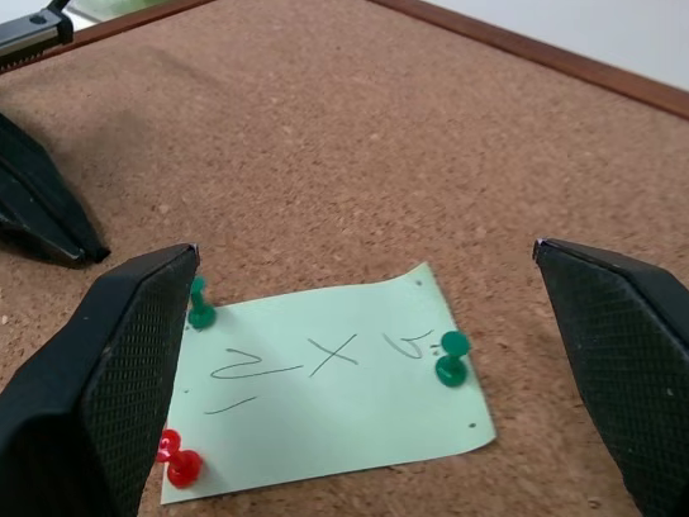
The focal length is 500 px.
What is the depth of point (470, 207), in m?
0.167
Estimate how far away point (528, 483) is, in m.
0.106
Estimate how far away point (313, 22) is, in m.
0.283
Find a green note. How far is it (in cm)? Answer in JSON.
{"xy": [332, 384], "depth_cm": 12.5}
